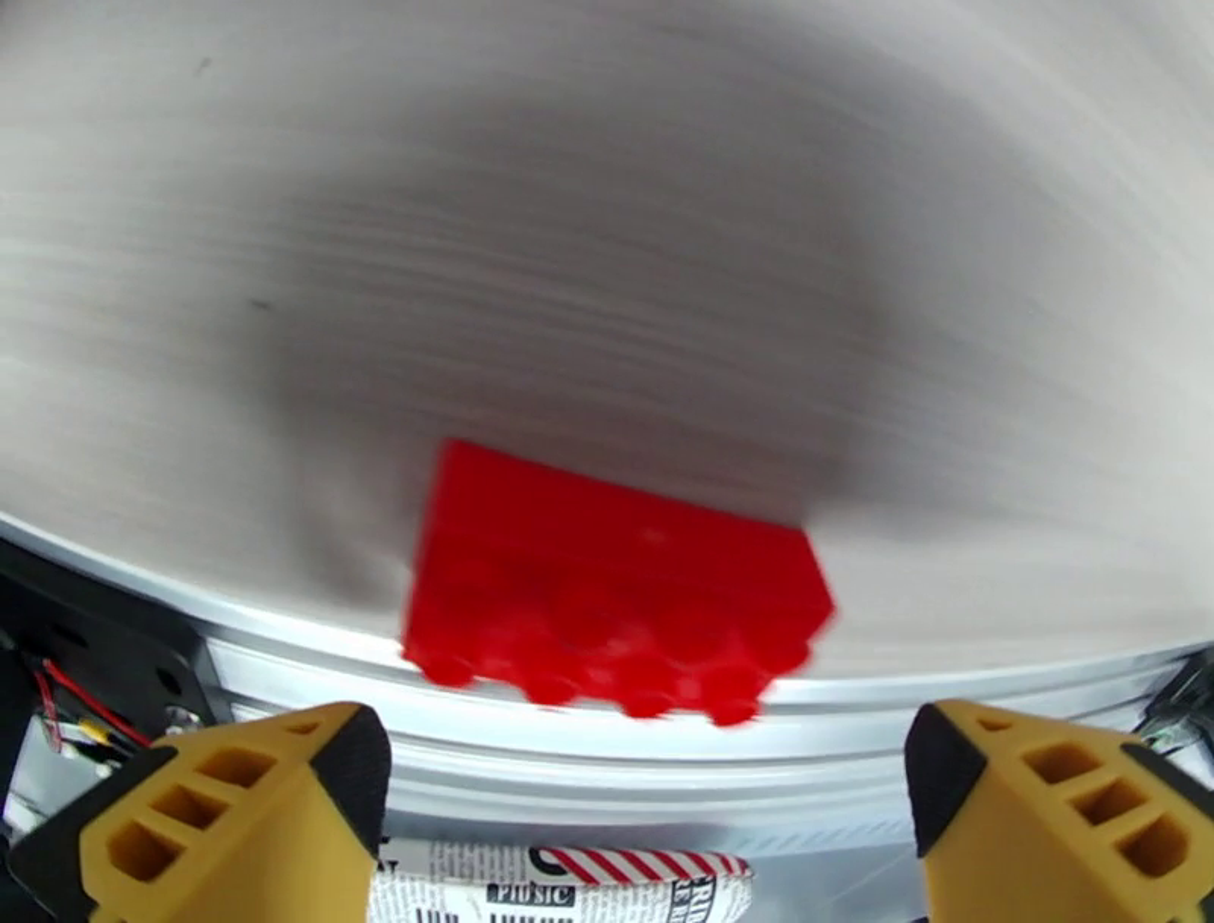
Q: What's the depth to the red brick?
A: 0.084 meters
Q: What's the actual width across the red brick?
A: 0.032 meters
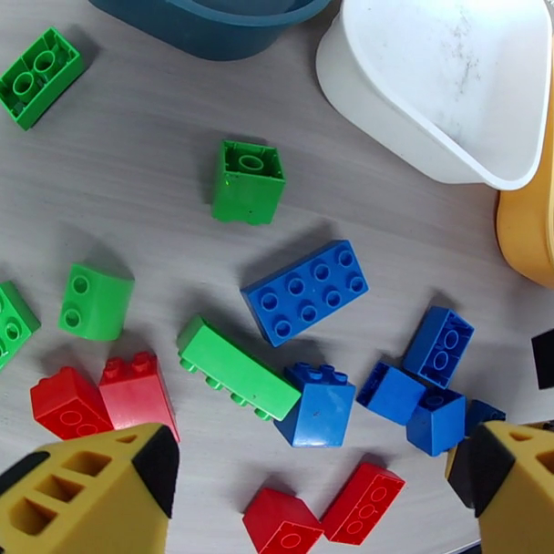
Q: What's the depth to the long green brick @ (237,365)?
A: 0.178 meters
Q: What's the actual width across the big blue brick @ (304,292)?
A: 0.034 meters
